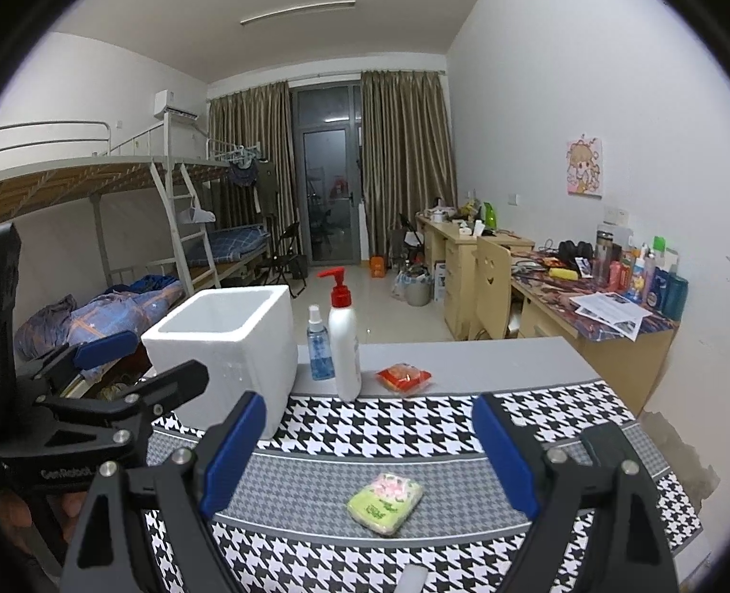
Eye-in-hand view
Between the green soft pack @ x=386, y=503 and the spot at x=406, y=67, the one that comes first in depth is the green soft pack @ x=386, y=503.
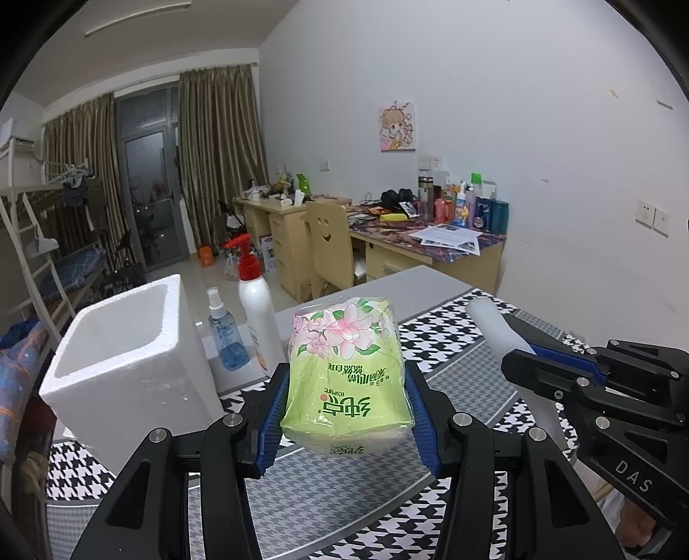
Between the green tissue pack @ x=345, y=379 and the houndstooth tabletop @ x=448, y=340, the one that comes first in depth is the green tissue pack.
